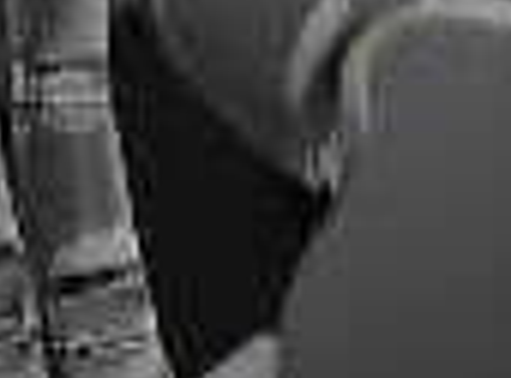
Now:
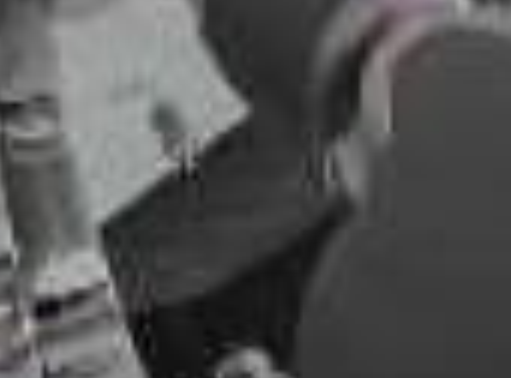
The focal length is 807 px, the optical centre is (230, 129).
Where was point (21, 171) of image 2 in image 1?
moved
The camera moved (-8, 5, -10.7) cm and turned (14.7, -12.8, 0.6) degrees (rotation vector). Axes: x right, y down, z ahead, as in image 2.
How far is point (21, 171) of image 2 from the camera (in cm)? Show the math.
Same point in image 1: it moved, so can't triangulate
Estimated depth ≈ 12.4 cm
